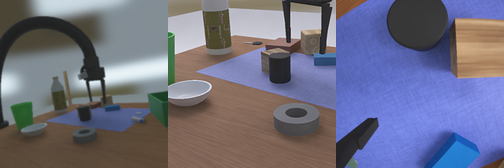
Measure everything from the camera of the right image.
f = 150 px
Prompt: What is the distance between the camera and the cylinder seen at (x=417, y=23) in millimeters?
Response: 97 mm.

Prompt: How far away does the cube seen at (x=480, y=48) sit from the point where this was shot in millimeters?
Response: 103 mm.

Prompt: Length of the straight line joining the surface at (x=389, y=43) and the cube seen at (x=480, y=48) in millimeters?
Response: 91 mm.

Prompt: Tell me the distance from the viewpoint to the coin seen at (x=352, y=163). Use millimeters.
Response: 184 mm.

Prompt: Tell me if the block seen at (x=454, y=153) is farther away than the surface at (x=389, y=147).
Response: No.

Prompt: Is the surface at (x=444, y=125) nearer than 300 mm to the camera or not?
Response: Yes.

